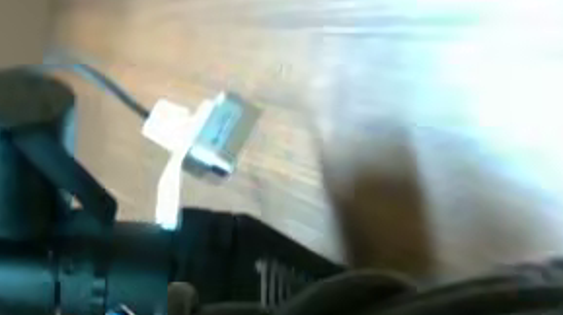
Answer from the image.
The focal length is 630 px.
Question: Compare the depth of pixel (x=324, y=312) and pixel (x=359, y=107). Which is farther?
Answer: Pixel (x=359, y=107), I'd say.

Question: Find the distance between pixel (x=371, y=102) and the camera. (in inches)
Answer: About 14.5 in from the camera.

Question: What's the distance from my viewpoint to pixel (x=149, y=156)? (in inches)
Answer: About 23.1 in from the camera.

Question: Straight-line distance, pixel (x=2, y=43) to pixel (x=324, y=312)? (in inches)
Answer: Somewhere around 34.1 in.

